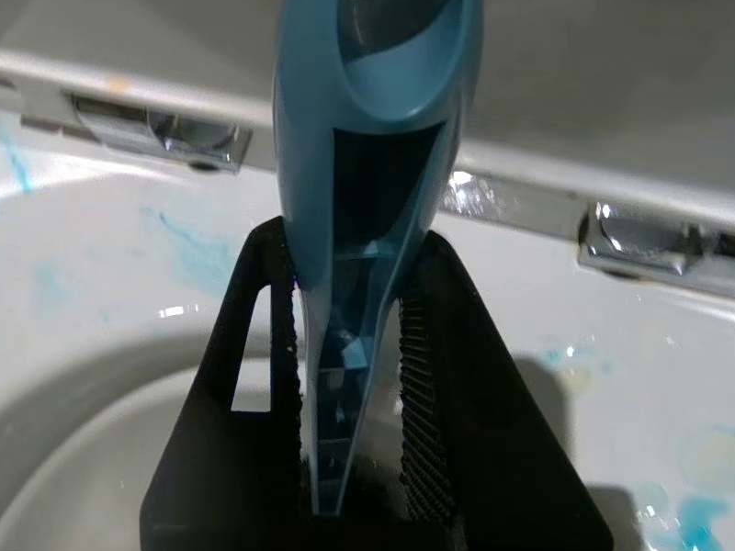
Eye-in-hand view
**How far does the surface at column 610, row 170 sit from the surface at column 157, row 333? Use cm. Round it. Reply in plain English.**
15 centimeters or so.

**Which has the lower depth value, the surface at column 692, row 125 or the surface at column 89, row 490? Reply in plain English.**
The surface at column 692, row 125, it seems.

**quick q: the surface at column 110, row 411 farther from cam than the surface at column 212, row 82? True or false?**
True

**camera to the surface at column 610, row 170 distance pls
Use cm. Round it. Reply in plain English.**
Its depth is about 15 centimeters.

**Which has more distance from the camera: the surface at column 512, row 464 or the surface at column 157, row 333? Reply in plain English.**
The surface at column 157, row 333 is more distant.

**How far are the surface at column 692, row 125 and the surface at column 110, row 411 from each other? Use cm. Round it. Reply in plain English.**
Just about 23 centimeters.

